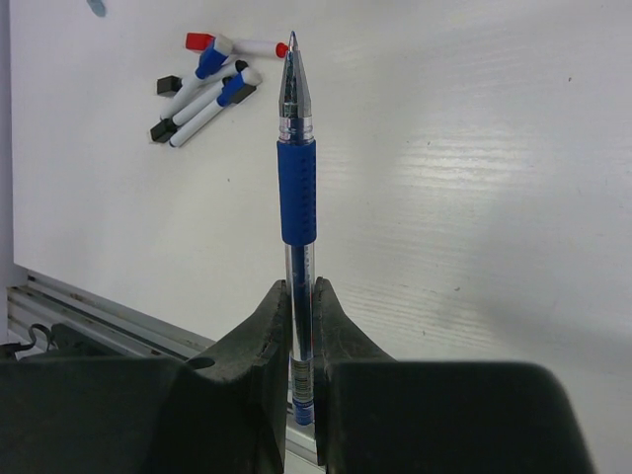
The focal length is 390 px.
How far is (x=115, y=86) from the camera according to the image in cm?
40.7

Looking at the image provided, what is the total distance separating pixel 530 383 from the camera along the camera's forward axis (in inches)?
1.29

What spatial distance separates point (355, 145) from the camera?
9.47 inches

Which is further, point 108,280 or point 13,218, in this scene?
point 13,218

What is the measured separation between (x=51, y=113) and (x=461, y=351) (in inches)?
22.12

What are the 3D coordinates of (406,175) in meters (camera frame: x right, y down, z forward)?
(0.051, -0.037, 0.222)

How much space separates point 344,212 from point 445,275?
74 mm

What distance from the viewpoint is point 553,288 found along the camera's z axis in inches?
7.13

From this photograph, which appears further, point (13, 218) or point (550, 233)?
point (13, 218)

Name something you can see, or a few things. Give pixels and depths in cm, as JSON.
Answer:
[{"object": "blue rubber grip sleeve", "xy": [297, 193], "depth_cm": 10.5}]

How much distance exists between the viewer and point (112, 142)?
41.4 centimetres

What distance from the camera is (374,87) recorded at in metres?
0.23

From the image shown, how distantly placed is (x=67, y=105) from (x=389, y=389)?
57.0cm

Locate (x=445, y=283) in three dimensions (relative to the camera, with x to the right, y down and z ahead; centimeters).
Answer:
(6.9, 2.4, 21.1)

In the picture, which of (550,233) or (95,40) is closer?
(550,233)

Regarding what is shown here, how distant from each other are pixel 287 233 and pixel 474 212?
12.8 centimetres

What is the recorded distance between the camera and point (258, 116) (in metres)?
0.29

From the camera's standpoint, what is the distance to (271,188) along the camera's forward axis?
11.15 inches
